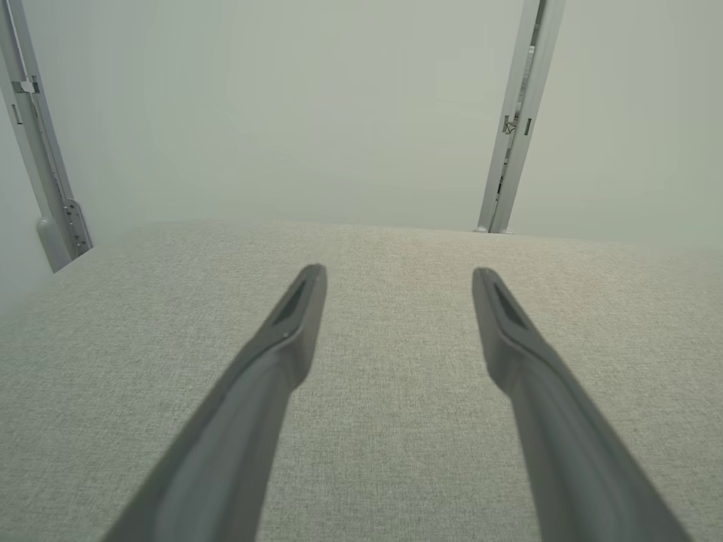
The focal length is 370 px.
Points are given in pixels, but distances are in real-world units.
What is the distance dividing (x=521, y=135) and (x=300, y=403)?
0.752m

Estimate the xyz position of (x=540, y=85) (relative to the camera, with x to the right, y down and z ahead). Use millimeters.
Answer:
(369, -385, 718)

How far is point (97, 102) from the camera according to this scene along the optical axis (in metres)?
0.781

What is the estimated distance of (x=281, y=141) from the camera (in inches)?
31.75

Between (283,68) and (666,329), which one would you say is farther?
(283,68)

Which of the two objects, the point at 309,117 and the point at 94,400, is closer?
the point at 94,400

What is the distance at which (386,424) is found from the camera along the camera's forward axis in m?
0.246

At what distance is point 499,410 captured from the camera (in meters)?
0.256

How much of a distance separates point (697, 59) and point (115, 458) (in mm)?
1086

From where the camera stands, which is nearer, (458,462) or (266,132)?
(458,462)

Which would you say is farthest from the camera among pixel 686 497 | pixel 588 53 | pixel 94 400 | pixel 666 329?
pixel 588 53

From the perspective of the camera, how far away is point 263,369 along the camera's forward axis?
7.2cm

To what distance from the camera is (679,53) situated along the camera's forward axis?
2.174ft

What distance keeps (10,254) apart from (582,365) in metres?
0.938

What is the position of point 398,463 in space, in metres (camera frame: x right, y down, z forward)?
(0.023, 0.118, 0.227)

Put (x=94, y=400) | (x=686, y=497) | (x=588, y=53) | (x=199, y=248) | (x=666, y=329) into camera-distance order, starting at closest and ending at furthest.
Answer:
1. (x=686, y=497)
2. (x=94, y=400)
3. (x=666, y=329)
4. (x=199, y=248)
5. (x=588, y=53)

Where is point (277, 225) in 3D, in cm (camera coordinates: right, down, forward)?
(-11.3, -6.3, 50.8)

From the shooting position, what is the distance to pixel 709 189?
0.787m

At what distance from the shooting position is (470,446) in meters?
0.234

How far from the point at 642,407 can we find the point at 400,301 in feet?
0.688

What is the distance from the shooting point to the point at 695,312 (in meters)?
0.364

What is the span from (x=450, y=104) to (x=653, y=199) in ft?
1.776

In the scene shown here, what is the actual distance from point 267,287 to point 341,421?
0.168m
